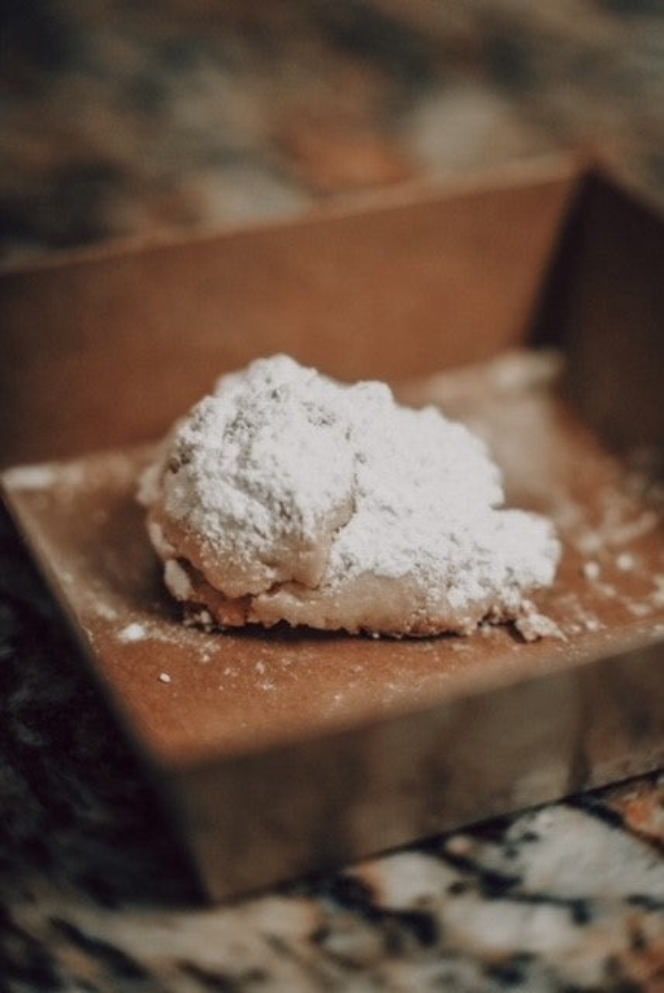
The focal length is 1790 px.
**Question:** depth of point x=458, y=554
**Answer:** 11.8 inches

**Question:** How far back from the lens is point x=525, y=295?
**Answer:** 15.2 inches

**Question:** So how far away from us is the funnel cake cookie in this picture?
**Answer:** 11.6 inches

